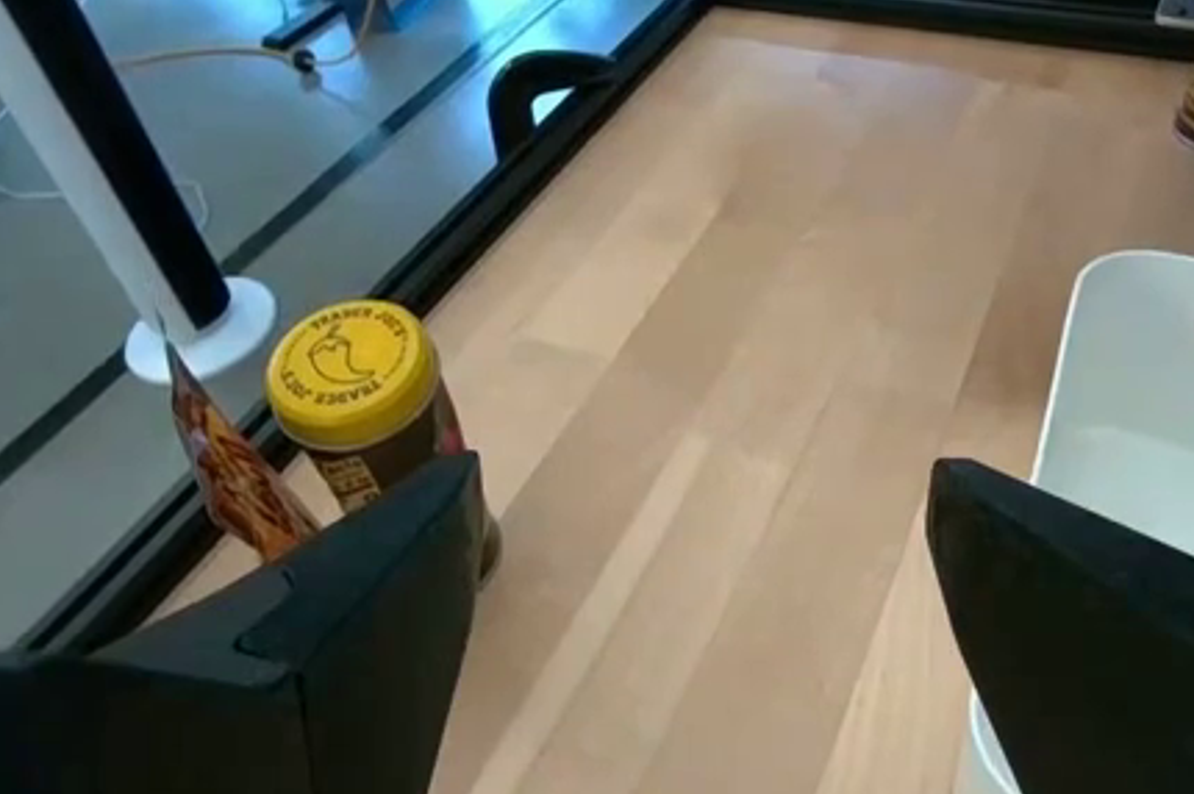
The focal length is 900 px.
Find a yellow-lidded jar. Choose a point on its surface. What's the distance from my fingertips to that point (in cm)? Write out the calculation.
Where the fingertips would meet: pixel (686, 499), depth ≈ 11.0 cm
Yellow-lidded jar: pixel (356, 387), depth ≈ 25.4 cm
Ahead = object depth − fingertip depth = 25.4 − 11.0 = 14.4 cm
Right of the fingertips ≈ -7.9 cm
Down from the fingertips ≈ -0.6 cm
Distance = √(ahead² + right² + down²) = √(14.4² + (-7.9)² + (-0.6)²) = 16.4 cm
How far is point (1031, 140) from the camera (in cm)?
48.1
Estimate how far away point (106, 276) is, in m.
1.958
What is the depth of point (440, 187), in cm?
205.0
